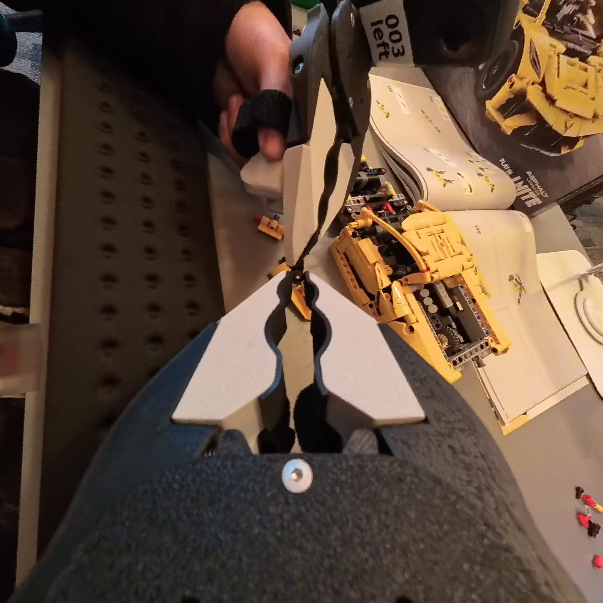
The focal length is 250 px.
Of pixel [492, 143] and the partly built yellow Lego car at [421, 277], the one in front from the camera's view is the partly built yellow Lego car at [421, 277].
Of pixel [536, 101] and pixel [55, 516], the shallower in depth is pixel [55, 516].
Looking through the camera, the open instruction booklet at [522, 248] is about 350mm away.
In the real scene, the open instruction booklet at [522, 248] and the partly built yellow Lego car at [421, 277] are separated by 258mm, point to point.
